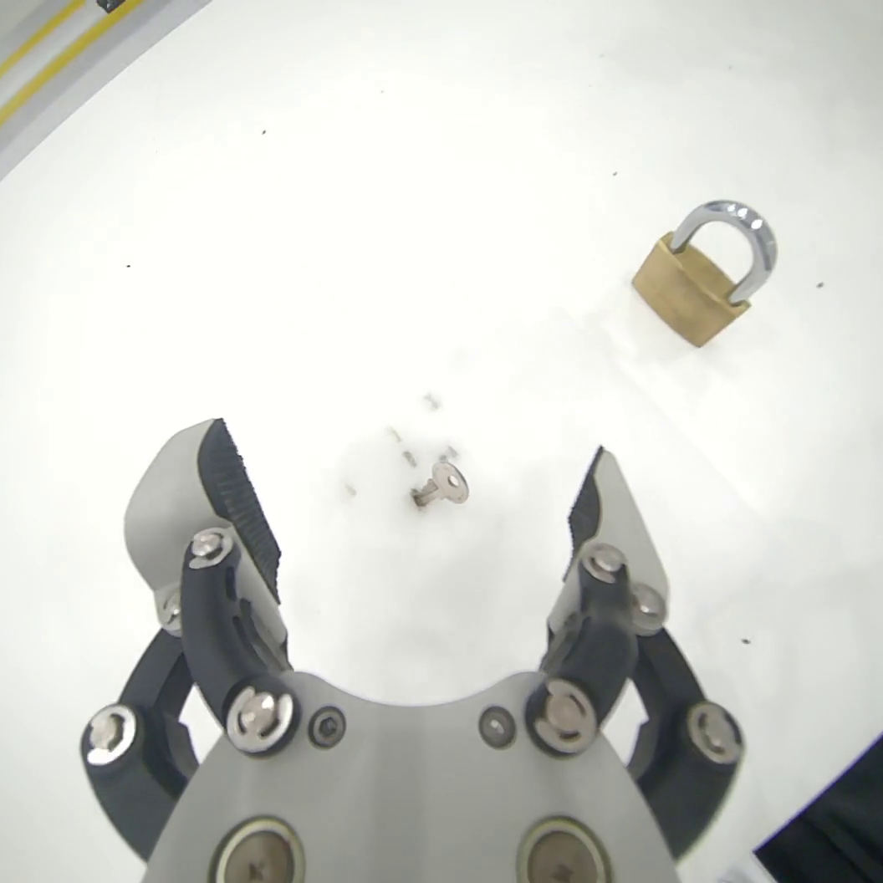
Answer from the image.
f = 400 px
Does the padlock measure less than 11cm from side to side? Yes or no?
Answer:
yes
